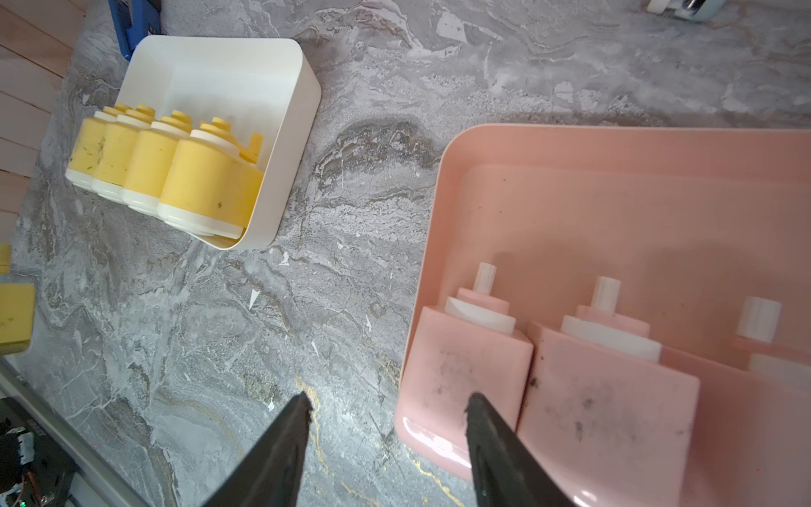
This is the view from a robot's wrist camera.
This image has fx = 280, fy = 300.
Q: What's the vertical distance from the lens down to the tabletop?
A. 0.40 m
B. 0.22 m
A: B.
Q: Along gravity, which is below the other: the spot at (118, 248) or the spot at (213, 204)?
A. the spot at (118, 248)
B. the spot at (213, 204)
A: A.
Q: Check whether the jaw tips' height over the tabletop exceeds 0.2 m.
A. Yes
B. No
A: B.
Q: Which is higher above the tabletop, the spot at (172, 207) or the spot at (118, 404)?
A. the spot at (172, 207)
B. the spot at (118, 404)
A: A.
